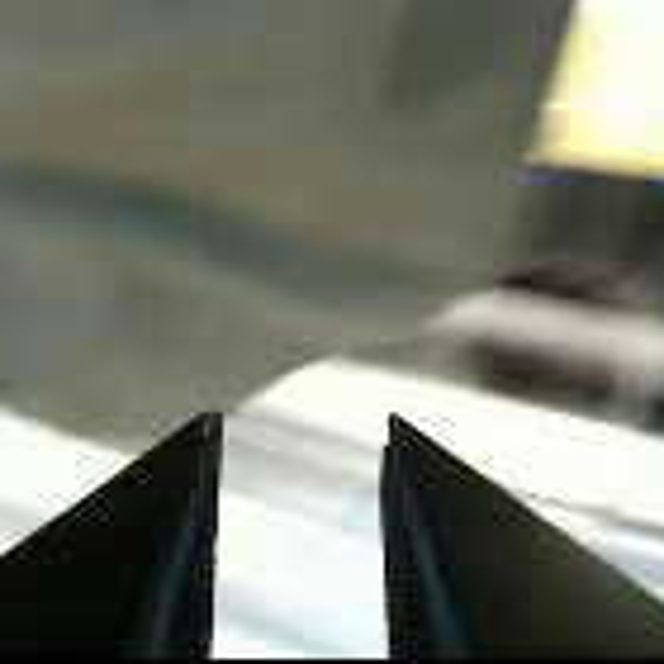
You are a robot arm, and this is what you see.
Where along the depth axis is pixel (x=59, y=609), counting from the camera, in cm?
Pixel (x=59, y=609) is at a depth of 10.2cm.
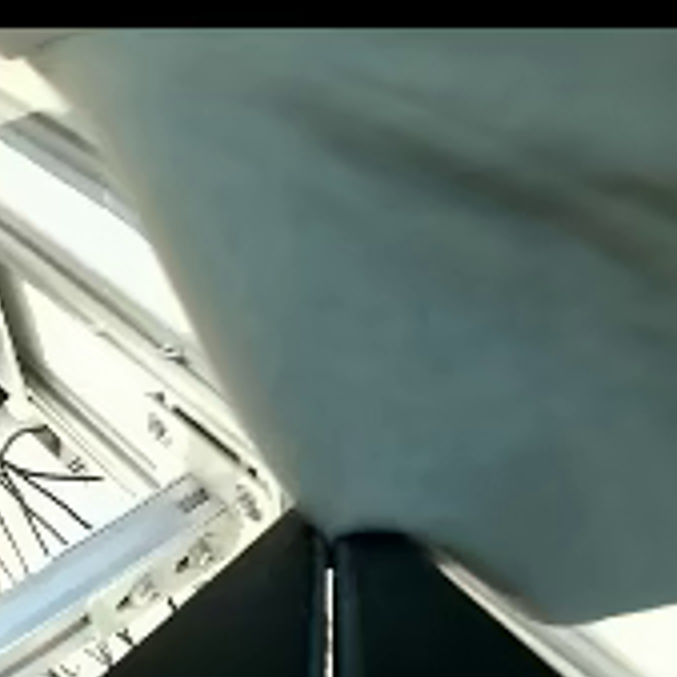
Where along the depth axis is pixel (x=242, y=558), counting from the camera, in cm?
Pixel (x=242, y=558) is at a depth of 12.9cm.
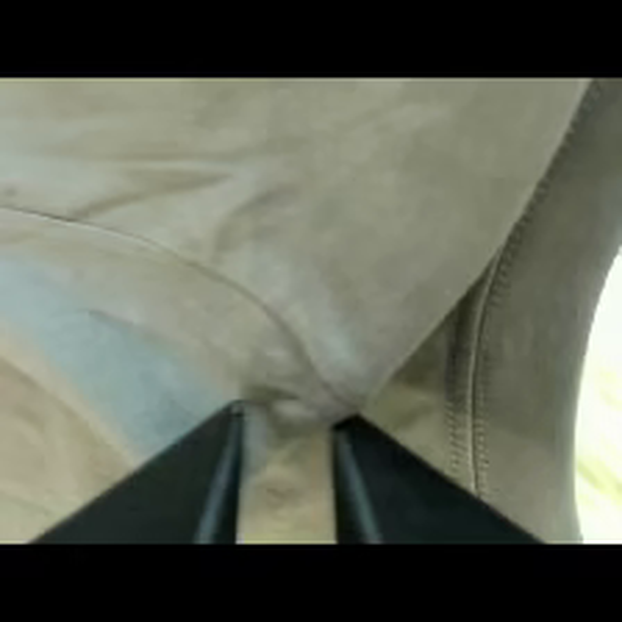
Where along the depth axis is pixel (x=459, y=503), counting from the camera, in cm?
Pixel (x=459, y=503) is at a depth of 10.8cm.
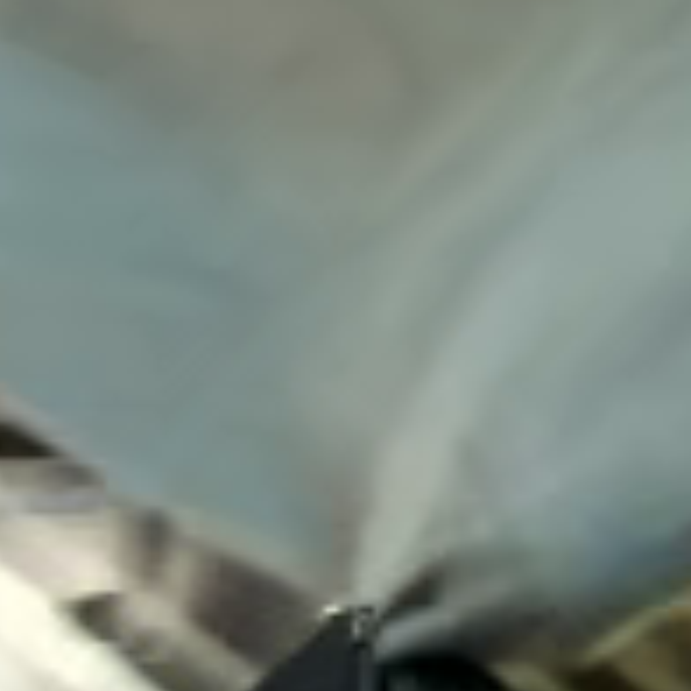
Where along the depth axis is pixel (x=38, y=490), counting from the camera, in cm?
Pixel (x=38, y=490) is at a depth of 69.9cm.
